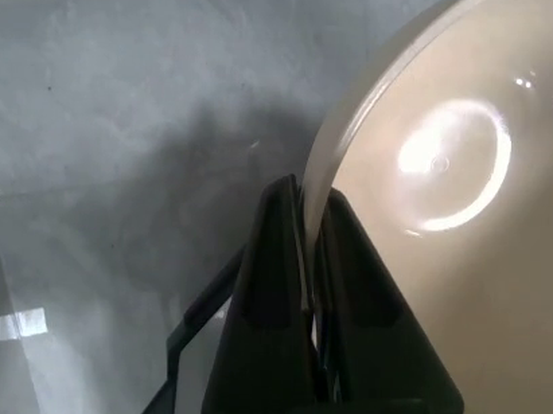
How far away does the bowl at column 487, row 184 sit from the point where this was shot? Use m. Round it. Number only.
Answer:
0.18
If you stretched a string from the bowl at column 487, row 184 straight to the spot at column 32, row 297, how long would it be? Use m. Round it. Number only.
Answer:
0.67
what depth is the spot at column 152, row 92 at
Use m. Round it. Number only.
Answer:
0.59
